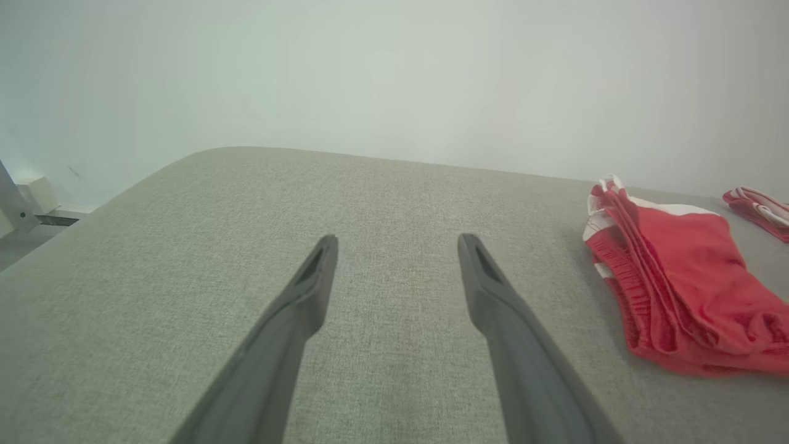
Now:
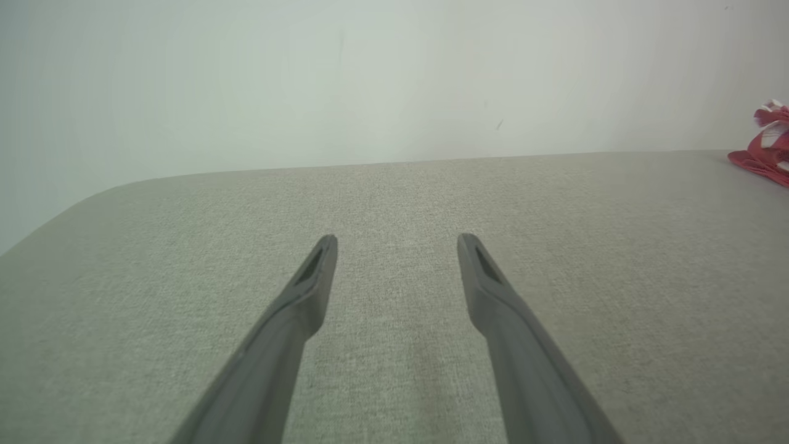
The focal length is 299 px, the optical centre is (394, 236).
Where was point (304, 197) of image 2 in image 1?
[375, 176]
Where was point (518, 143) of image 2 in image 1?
[548, 168]
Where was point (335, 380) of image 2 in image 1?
[401, 281]
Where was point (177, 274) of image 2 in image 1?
[291, 209]
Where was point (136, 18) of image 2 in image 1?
[259, 20]
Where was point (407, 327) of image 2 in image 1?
[448, 263]
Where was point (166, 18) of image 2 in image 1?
[282, 23]
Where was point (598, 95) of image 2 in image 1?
[627, 137]
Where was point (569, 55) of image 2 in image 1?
[605, 99]
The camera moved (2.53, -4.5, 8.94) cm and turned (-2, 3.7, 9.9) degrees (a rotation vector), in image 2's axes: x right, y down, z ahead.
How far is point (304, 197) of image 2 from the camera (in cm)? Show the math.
Same point in image 1: (375, 176)
Lens distortion: small
Without the rotation = (375, 176) rotated by (2, -3.7, -9.9) degrees = (344, 171)
Disparity in x = 344 − 304 = 40 px
Pixels from centre = 344 − 394 = -50 px
Depth = (focal length × move right − pixels from centre × move ahead) ÷ disparity = (299 × 2.53 − (-50) × 8.94) ÷ 40 = (756.47 − (-447)) ÷ 40 = 1203.47 ÷ 40 = 30.1 cm
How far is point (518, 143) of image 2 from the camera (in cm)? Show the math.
Same point in image 1: (548, 168)
Lens distortion: small
Without the rotation = (548, 168) rotated by (2, -3.7, -9.9) degrees = (511, 136)
Disparity in x = 511 − 518 = -7 px, too small to triangulate
Depth ≈ 56.1 cm
